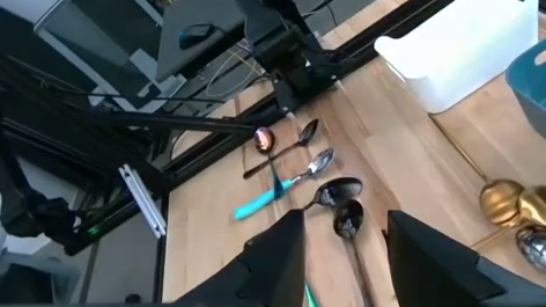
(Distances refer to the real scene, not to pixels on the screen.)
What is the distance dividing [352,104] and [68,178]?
293.0cm

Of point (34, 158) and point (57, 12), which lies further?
point (34, 158)

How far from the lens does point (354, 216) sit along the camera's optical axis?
48.3cm

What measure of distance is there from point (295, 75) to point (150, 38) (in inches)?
61.08

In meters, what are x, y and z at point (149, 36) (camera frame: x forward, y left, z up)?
(2.011, 0.626, 0.600)

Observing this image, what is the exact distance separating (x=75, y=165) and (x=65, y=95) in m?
2.55

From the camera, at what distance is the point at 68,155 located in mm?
2880

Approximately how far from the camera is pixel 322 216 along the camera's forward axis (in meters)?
0.53

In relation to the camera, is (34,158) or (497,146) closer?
(497,146)

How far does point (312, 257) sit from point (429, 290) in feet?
1.44

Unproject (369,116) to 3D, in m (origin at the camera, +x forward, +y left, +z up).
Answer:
(0.595, -0.157, 0.060)

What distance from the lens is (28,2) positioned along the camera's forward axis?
3074 mm

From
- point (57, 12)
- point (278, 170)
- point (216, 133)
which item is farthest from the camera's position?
point (57, 12)

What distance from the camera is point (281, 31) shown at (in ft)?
2.03

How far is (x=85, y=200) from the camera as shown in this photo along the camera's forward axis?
10.431ft

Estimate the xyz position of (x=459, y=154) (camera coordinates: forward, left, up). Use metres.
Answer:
(0.455, -0.238, -0.001)

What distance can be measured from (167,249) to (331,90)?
16.37 inches

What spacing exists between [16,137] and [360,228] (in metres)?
2.90

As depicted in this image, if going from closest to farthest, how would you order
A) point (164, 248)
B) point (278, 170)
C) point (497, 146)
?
point (497, 146) → point (278, 170) → point (164, 248)

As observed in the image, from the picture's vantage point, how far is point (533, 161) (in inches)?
15.43

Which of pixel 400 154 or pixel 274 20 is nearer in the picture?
pixel 400 154

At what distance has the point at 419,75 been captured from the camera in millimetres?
469

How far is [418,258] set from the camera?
77mm
